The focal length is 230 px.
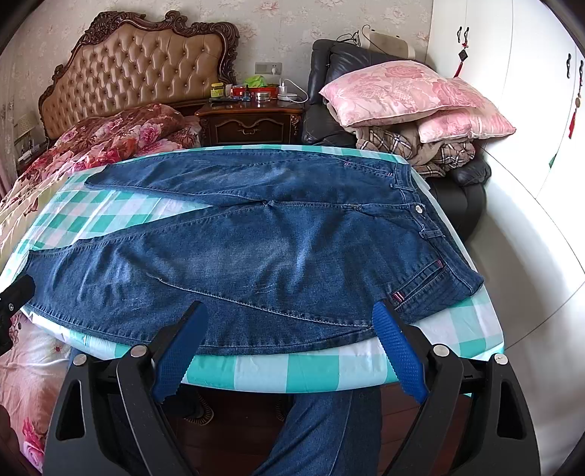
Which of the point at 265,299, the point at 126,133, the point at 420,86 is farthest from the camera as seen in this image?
the point at 126,133

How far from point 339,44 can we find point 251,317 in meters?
1.457

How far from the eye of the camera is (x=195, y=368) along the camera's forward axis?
0.715 ft

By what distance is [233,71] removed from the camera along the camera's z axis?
4.086ft

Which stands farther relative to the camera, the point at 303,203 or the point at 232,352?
the point at 303,203

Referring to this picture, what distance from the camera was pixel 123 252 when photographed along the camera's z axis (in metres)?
0.327

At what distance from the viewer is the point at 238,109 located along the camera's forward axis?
1072 mm

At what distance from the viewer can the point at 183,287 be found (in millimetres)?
289

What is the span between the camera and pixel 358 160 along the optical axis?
560mm

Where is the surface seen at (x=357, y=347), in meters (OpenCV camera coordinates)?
(0.076, 0.128, 0.241)

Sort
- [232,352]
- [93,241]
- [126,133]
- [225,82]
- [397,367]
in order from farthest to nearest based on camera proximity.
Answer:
[225,82] > [126,133] > [93,241] > [232,352] > [397,367]

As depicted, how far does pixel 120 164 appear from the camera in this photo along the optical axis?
61.5cm

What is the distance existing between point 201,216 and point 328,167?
305 mm

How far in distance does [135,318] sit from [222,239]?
18.3 centimetres

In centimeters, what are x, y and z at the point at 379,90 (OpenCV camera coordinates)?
(32.6, -55.2, 69.5)

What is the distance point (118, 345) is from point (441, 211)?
64.4 cm

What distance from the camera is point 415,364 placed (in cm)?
6.5

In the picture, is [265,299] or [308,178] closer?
[265,299]

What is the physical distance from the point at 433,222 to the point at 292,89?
4.092 feet

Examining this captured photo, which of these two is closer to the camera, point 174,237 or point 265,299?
point 265,299

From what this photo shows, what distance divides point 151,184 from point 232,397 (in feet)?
2.513

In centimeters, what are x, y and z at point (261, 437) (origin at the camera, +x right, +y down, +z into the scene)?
(-11.2, 70.6, 58.9)

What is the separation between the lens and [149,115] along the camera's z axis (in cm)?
105.8
